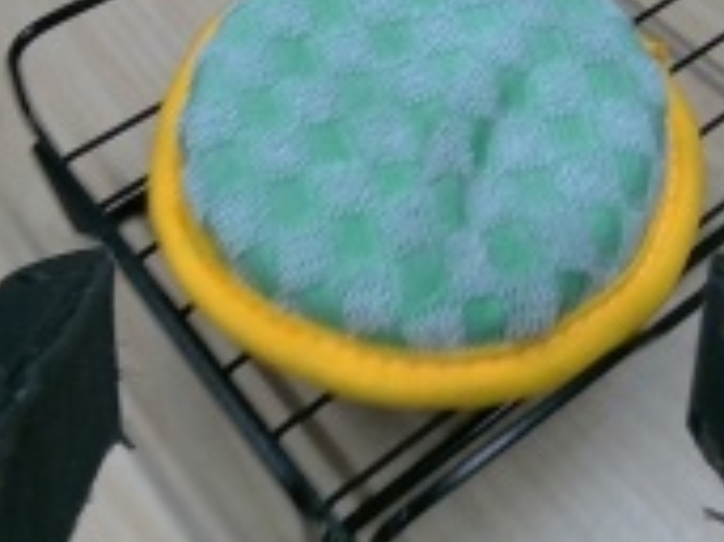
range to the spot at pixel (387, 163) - 7.1 inches
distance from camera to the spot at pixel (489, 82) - 7.5 inches
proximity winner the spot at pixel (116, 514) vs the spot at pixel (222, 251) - The spot at pixel (222, 251)
